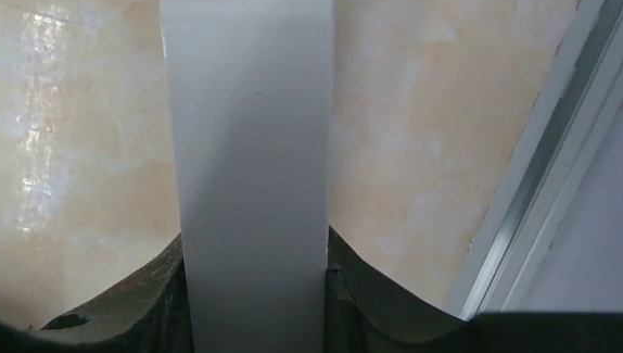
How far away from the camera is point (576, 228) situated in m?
0.186

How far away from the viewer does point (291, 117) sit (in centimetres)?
8.8

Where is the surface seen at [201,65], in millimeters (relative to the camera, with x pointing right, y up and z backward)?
(-20, 20, -81)

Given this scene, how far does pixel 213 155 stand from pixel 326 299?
0.136 ft

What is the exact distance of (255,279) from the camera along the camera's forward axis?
101 millimetres

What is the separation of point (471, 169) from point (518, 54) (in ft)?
0.132

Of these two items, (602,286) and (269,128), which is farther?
(602,286)

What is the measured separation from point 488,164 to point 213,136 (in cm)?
11.2

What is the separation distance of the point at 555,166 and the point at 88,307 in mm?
158

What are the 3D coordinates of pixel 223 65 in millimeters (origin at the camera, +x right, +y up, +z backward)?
(-16, 20, -82)

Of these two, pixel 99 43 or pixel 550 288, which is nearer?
pixel 99 43

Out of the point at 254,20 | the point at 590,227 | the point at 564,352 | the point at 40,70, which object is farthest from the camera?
the point at 590,227

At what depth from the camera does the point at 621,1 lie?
0.501ft

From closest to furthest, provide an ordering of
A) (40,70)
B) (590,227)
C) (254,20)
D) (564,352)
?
(564,352)
(254,20)
(40,70)
(590,227)

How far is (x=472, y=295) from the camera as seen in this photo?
188mm

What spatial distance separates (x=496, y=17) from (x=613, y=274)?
122 mm

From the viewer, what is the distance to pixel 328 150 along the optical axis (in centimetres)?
9.2

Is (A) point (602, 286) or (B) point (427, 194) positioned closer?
(B) point (427, 194)

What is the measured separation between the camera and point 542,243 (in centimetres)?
18.5

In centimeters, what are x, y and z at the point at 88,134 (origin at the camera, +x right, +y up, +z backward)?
(-6.5, 1.2, -13.2)

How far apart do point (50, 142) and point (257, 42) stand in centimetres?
8.4

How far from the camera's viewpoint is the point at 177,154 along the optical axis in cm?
8.8

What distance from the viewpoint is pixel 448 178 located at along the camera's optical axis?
16.5 centimetres
